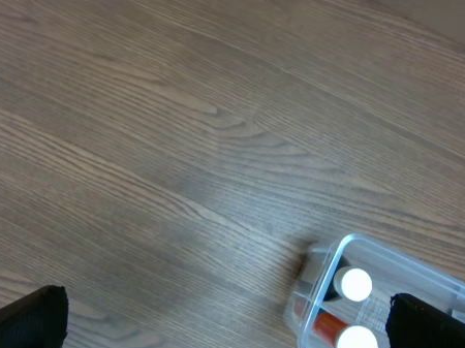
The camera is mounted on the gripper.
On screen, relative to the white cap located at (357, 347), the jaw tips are higher.
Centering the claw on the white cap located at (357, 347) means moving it 108 millimeters to the right and 168 millimeters down.
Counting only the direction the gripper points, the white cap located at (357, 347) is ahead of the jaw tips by 119 millimeters.
